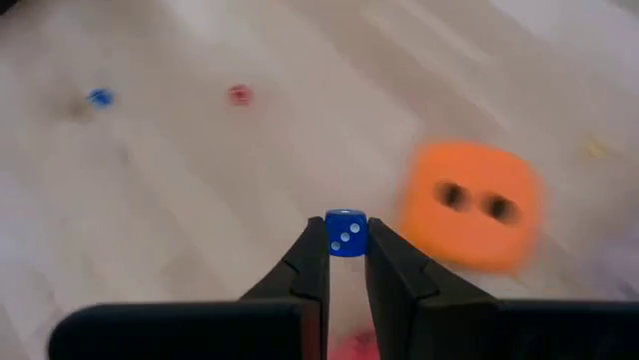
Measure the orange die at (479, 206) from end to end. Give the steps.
Actual span ≈ 8.2 cm
Opposite edges: (408, 189), (538, 221)
Span in pixels = √((538 − 408)² + (221 − 189)²) = 134 px
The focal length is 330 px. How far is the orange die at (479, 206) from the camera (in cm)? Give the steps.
Distance = focal length × actual span / span in pixels = 330 × 8.2 / 134 = 20.2 cm
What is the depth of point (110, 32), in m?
0.386
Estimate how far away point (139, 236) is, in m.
0.319
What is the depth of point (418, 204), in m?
0.211
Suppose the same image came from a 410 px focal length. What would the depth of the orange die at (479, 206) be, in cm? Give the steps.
Distance = focal length × actual span / span in pixels = 410 × 8.2 / 134 = 25.1 cm
